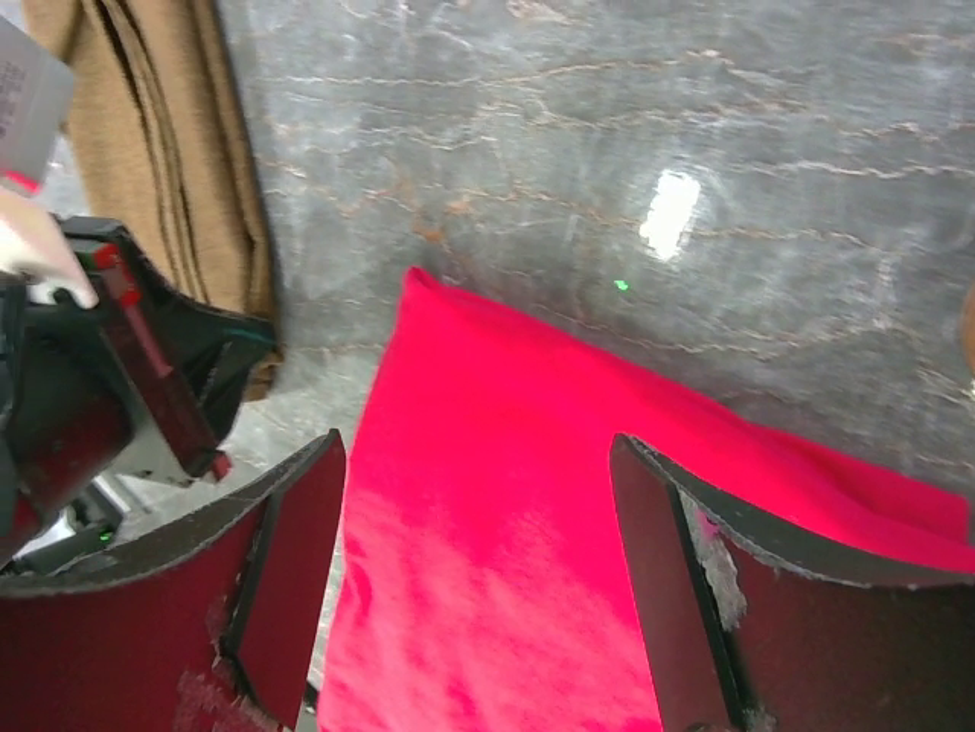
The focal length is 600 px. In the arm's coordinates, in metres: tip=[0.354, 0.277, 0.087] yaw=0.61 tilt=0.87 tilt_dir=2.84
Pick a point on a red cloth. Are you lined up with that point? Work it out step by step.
Red cloth: pixel (485, 616)
Going straight down, the gripper lands at: (569, 405)
Gap right in the picture ≈ -0.032 m
Gap up in the picture ≈ -0.088 m
Picture right, in the arm's axes = (cos(yaw), sin(yaw)) = (cos(0.61), sin(0.61)) = (0.820, 0.573)
Picture up, in the arm's axes = (-sin(yaw), cos(yaw)) = (-0.573, 0.820)
Move = gap right × picture right + gap up × picture up = -0.032 × (0.820, 0.573) + (-0.088) × (-0.573, 0.820) = (0.024, -0.090) m
Target = tip + move = (0.354, 0.277) + (0.024, -0.090) = (0.378, 0.187) m
Length of the move = √(0.024² + (-0.090)²) = 0.093 m
Lined up (within 0.02 m)? 0.093 ≥ 0.02, so no
